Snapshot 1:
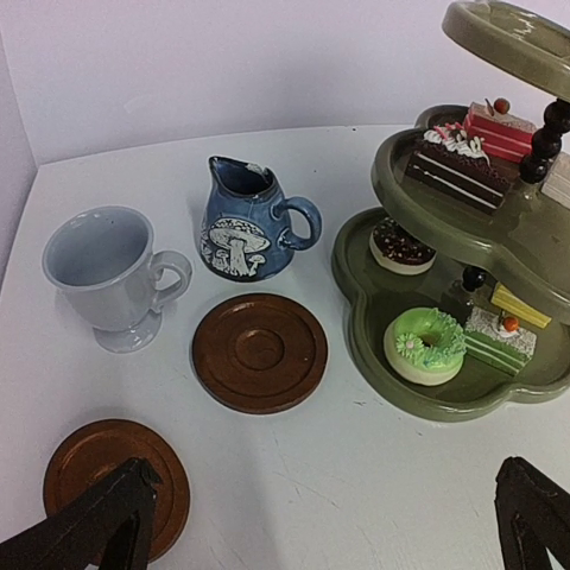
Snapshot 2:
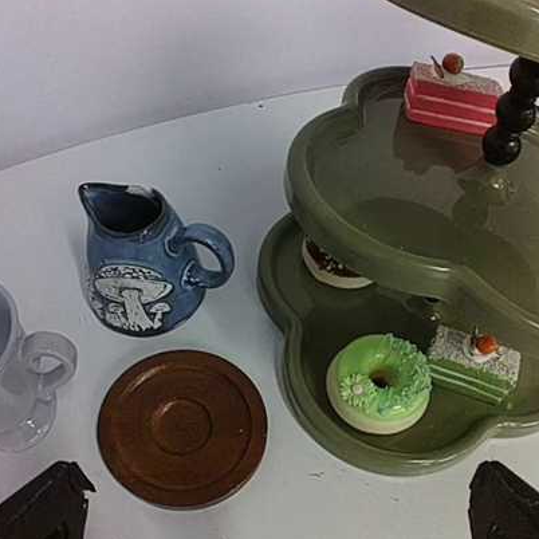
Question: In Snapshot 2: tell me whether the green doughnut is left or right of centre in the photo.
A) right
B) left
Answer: A)

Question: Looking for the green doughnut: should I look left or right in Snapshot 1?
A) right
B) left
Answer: A)

